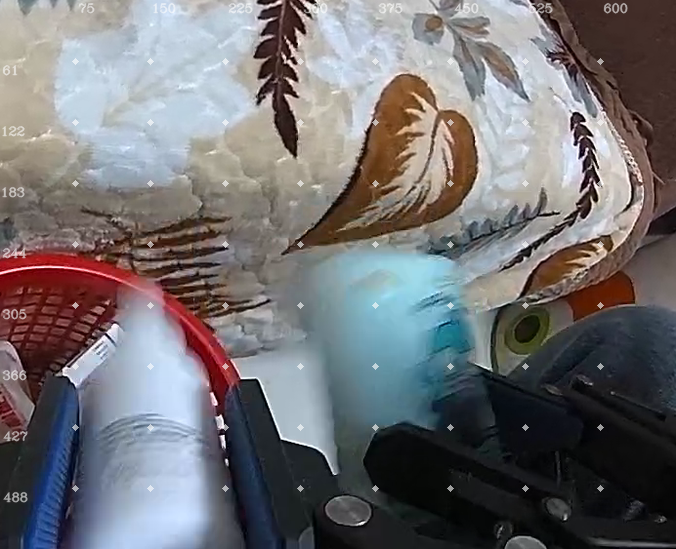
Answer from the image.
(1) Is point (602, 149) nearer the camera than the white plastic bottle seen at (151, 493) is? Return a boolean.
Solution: False
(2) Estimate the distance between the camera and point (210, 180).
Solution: Around 282 mm.
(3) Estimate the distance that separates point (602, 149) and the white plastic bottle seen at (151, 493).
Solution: Around 649 mm.
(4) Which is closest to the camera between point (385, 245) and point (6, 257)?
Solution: Point (6, 257).
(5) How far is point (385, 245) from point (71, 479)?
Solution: Around 341 mm.
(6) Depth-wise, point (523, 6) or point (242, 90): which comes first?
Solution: Point (242, 90).
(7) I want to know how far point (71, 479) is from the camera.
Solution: Around 97 mm.
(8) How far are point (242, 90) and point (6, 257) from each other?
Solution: Around 148 mm.
